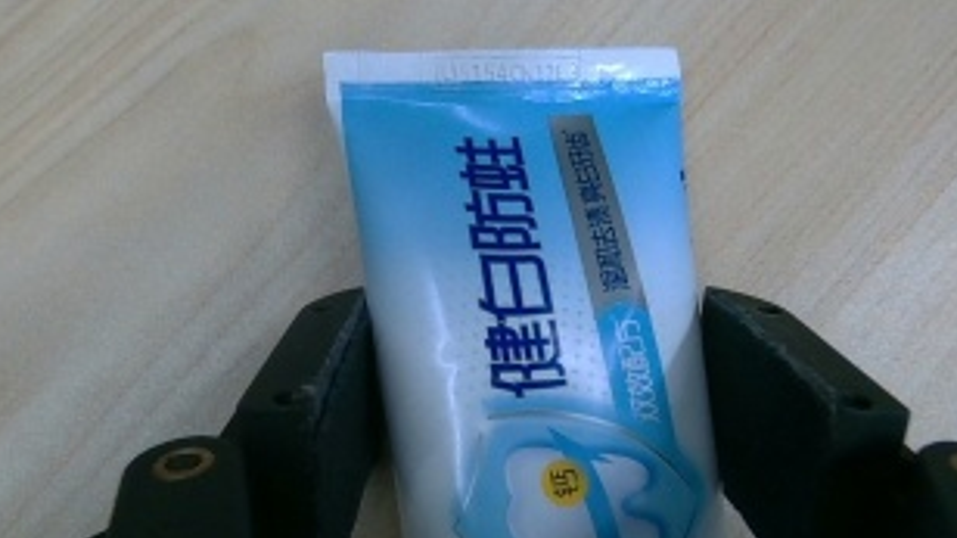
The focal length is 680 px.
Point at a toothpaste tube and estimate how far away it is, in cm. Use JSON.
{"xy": [517, 153], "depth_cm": 8.8}
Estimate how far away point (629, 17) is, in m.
0.122
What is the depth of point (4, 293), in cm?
11.4
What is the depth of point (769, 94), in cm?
12.0
